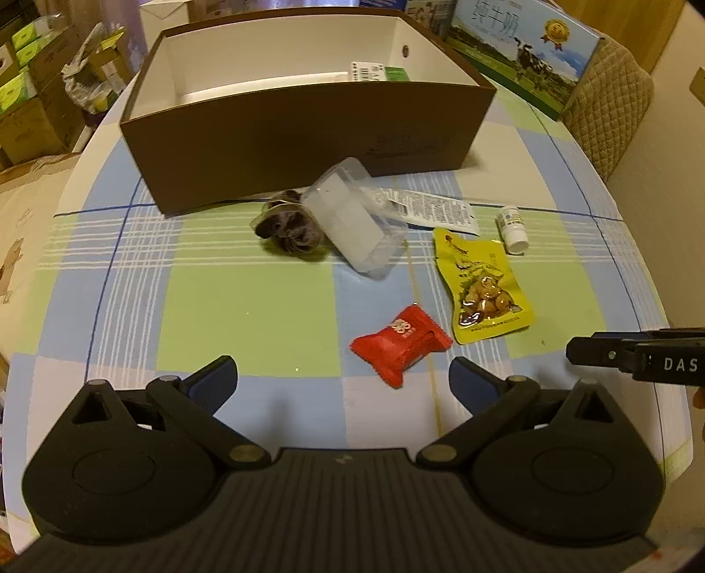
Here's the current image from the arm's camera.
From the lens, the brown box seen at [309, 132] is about 0.259 m away.
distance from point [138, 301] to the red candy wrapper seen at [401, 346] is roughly 0.225 m
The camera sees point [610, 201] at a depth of 0.382 m.
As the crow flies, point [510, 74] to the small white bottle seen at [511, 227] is 0.403 m.
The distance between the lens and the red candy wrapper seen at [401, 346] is 0.228 m.
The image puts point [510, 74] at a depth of 0.472 m.
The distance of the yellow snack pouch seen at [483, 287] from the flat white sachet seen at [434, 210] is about 0.097 m.
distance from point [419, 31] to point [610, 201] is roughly 0.384 m
